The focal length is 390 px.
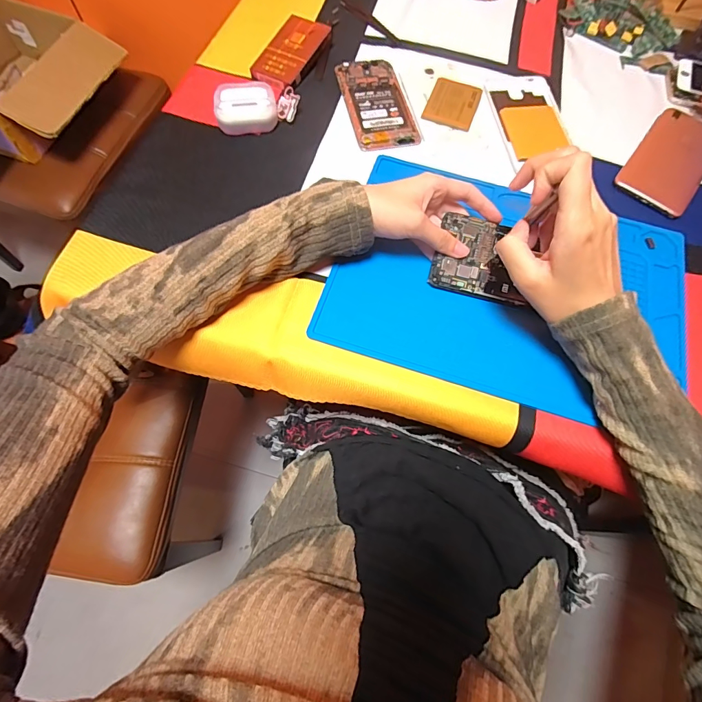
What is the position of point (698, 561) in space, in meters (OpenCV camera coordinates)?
(0.240, 0.146, 0.269)

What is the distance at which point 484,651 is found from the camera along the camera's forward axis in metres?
0.28

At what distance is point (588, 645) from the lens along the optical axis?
34.46 inches

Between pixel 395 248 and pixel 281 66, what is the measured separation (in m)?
0.28

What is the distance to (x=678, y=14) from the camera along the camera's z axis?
1.770 ft

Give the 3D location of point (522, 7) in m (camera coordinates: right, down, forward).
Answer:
(0.242, -0.485, 0.551)

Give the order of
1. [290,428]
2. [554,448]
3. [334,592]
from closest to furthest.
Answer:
[334,592] → [554,448] → [290,428]

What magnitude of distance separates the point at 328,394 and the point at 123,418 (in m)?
0.42

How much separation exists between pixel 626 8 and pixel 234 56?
1.725 feet

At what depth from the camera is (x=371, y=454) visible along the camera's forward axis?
14.63 inches

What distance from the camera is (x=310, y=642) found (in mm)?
207

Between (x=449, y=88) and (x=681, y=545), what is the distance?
0.49 meters

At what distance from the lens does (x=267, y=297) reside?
352 mm

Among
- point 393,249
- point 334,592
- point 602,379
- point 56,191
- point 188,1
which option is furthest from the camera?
point 188,1

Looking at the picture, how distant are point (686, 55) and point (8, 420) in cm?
81.1

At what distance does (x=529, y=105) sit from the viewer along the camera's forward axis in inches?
18.13

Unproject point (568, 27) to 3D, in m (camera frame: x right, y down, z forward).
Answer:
(0.293, -0.436, 0.525)

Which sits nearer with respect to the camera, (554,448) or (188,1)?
(554,448)

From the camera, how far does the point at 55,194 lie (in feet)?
2.73

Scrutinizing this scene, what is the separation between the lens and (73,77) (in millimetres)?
758

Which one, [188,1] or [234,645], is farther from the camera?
[188,1]

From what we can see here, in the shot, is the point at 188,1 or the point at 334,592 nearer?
the point at 334,592

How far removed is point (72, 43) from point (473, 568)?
1.12m
